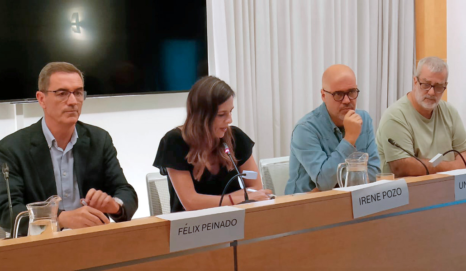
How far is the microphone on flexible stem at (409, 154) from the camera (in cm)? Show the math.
Edges: (388, 138), (429, 173)
True size ≈ 27.5 cm
Apparent size = √((429 − 388)² + (173 − 138)²) = 54 px
Focal length ≈ 1240 px
Depth = focal length × true size / apparent size = 1240 × 27.5 / 54 = 631.5 cm
